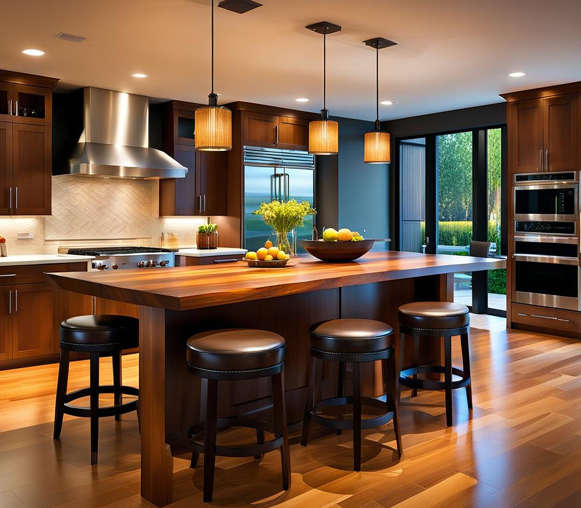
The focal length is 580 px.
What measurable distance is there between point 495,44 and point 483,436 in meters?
2.89

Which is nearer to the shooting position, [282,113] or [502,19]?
[502,19]

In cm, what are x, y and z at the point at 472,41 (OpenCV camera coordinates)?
(136, -159, 429)

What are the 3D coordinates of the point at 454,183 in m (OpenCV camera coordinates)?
(2.15, -0.93, 7.54)

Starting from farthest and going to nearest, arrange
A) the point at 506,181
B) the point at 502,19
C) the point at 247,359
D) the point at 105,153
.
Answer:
1. the point at 506,181
2. the point at 105,153
3. the point at 502,19
4. the point at 247,359

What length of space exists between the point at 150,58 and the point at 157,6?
3.87 feet

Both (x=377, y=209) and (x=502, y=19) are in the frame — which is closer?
(x=502, y=19)

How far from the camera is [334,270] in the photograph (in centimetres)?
333

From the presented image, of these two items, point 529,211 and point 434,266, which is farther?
point 529,211

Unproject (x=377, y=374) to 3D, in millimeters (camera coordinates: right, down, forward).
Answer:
(594, 818, 3917)

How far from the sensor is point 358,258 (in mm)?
4125

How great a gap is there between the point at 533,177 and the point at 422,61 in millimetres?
2113

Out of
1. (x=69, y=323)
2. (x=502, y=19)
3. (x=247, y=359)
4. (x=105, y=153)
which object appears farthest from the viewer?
(x=105, y=153)

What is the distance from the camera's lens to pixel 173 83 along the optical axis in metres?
5.55

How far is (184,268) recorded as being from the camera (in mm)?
3496

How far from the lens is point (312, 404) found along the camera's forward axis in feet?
10.2

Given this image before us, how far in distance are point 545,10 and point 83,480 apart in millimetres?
3822

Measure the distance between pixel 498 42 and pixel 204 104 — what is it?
3393 millimetres

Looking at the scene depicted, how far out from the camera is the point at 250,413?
3.20 metres

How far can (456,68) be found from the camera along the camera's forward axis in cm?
509

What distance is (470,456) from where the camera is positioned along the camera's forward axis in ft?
9.86

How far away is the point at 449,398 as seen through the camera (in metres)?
3.47

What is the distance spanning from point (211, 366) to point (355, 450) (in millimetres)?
912
